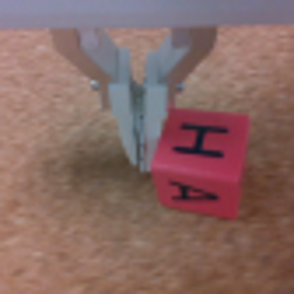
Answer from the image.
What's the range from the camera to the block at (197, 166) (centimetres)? 14.3 centimetres.
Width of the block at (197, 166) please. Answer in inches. Something like 1.3 inches.
